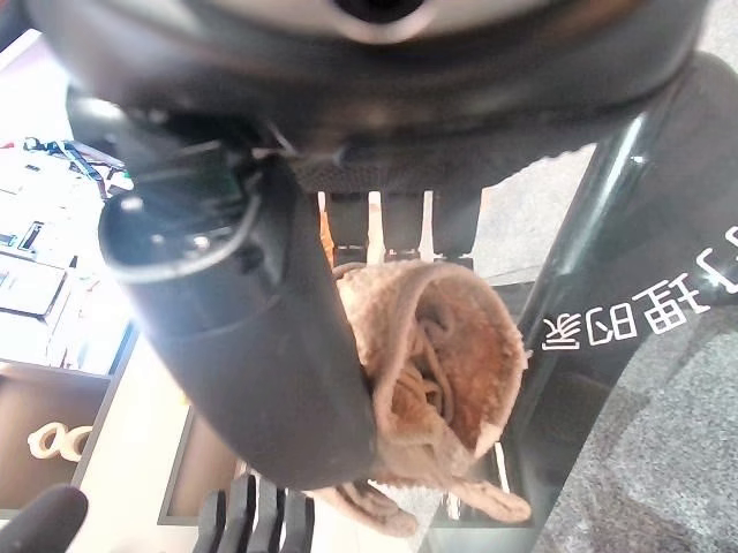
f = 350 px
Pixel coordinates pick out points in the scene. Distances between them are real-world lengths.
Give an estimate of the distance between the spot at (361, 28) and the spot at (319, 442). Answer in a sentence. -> The spot at (361, 28) and the spot at (319, 442) sit about 0.076 m from each other.
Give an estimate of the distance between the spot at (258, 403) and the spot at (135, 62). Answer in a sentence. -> The spot at (258, 403) and the spot at (135, 62) sit about 0.057 m from each other.
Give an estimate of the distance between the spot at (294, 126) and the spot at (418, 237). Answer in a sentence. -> The spot at (294, 126) and the spot at (418, 237) sit about 0.069 m from each other.
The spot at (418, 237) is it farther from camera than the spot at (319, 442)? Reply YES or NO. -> YES.
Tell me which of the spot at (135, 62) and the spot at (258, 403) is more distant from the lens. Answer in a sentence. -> Of the spot at (135, 62) and the spot at (258, 403), the camera is farther from the spot at (258, 403).
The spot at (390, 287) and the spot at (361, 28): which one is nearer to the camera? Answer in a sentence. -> Of the spot at (390, 287) and the spot at (361, 28), the lower depth value goes to the spot at (361, 28).
